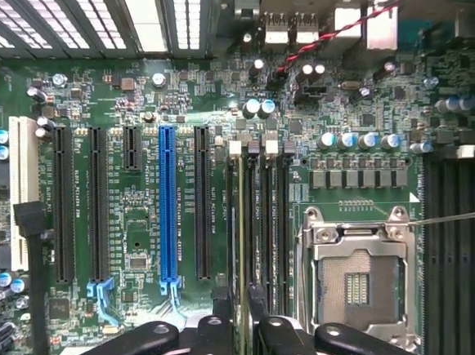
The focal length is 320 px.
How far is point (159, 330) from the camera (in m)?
0.094
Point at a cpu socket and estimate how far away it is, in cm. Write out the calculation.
Position in the image: (356, 278)
Opposite edges: (297, 279), (414, 278)
Span in pixels = sqrt((414 - 297)**2 + (279 - 278)**2) = 117 px
True span ~ 7.5 cm
Distance = focal length * true span / span in pixels = 320 * 7.5 / 117 = 20.5 cm
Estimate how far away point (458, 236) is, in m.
0.202
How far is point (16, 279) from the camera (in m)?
0.183
